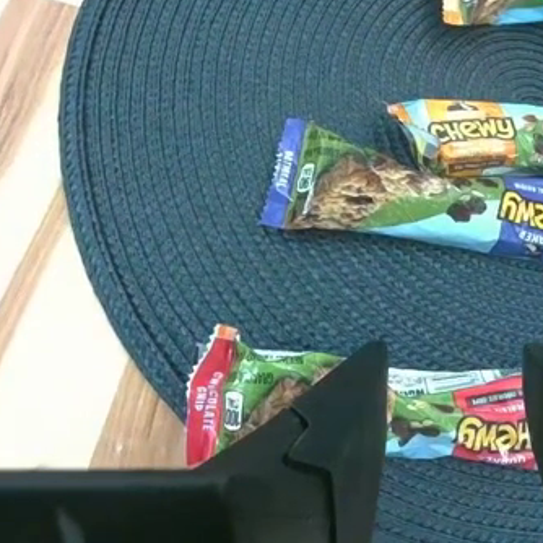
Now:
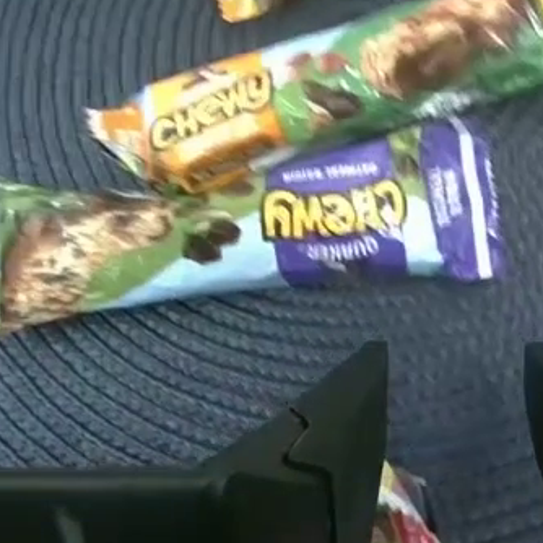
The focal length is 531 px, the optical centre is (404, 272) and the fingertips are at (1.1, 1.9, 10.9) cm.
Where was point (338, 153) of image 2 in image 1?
out of view
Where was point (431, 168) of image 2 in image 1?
out of view
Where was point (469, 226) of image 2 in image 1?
out of view
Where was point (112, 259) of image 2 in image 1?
[400, 200]
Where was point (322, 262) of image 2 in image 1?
[524, 242]
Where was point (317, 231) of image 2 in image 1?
[529, 223]
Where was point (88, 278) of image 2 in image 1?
[377, 208]
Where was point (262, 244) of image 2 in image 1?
[495, 220]
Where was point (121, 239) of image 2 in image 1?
[412, 189]
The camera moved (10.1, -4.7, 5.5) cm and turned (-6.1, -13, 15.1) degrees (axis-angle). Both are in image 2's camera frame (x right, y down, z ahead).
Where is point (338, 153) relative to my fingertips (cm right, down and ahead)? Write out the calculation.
Match in image 1: out of view, so can't triangulate
Depth by eye ≈ 13.2 cm
Right of the camera = (x - centre x) × depth / focal length = (338 - 404) × 13.2 / 531 = -1.6 cm
Down from the camera = (y - centre y) × depth / focal length = (153 - 272) × 13.2 / 531 = -3.0 cm
From the fingertips = (right, down, depth) - fingertips = (-1.6, -3.0, 13.2) - (1.1, 1.9, 10.9) = (-2.7, -4.9, 2.3) cm
If I closed now, would that point be between the fingertips? no
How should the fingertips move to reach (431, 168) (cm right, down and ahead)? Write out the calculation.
Match in image 1: out of view, so can't triangulate
Depth by eye ≈ 12.9 cm
Right of the camera = (x - centre x) × depth / focal length = (431 - 404) × 12.9 / 531 = 0.7 cm
Down from the camera = (y - centre y) × depth / focal length = (168 - 272) × 12.9 / 531 = -2.5 cm
From the fingertips = (right, down, depth) - fingertips = (0.7, -2.5, 12.9) - (1.1, 1.9, 10.9) = (-0.4, -4.4, 2.0) cm
If I closed now, would that point be between the fingertips? no
